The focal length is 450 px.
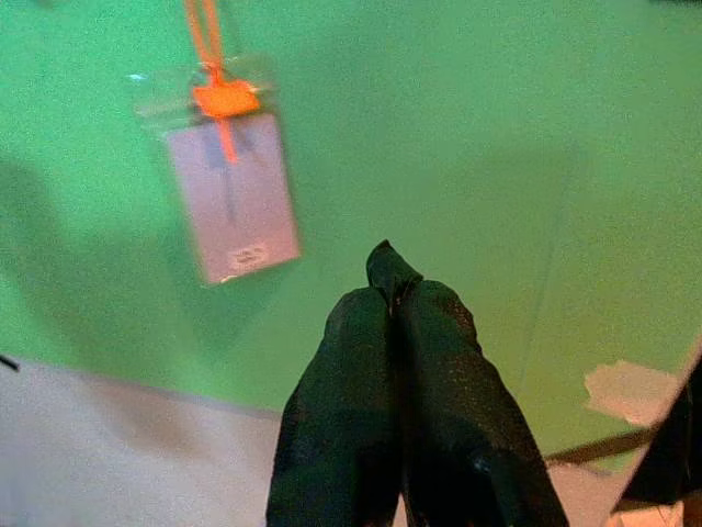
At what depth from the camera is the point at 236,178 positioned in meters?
0.22

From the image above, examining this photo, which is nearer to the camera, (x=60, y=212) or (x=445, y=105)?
(x=445, y=105)

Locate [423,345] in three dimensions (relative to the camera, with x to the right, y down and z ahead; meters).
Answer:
(0.011, 0.014, 0.069)

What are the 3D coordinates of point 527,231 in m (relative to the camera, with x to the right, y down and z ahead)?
(0.080, -0.012, 0.203)

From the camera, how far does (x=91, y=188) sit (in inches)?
10.24

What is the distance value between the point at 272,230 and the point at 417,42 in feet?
0.38

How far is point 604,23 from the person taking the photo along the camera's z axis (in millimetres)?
159

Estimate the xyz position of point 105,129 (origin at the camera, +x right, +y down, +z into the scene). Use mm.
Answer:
(-129, -68, 232)

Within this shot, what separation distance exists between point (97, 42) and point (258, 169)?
0.09m

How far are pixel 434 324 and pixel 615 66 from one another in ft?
0.49

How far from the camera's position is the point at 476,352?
0.07 m

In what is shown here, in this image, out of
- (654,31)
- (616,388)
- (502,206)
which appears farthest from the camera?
(616,388)

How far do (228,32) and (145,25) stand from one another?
1.59 inches

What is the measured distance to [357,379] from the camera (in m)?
0.06

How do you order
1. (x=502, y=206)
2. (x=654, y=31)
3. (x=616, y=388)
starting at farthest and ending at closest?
(x=616, y=388) → (x=502, y=206) → (x=654, y=31)

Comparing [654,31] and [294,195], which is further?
[294,195]

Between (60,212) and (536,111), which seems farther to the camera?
(60,212)

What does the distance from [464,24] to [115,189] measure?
20.4cm

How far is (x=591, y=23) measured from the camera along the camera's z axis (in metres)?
0.16

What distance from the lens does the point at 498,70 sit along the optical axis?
171 millimetres

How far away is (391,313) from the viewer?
83mm

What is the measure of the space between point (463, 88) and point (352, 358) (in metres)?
0.14

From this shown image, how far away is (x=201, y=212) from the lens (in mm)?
238
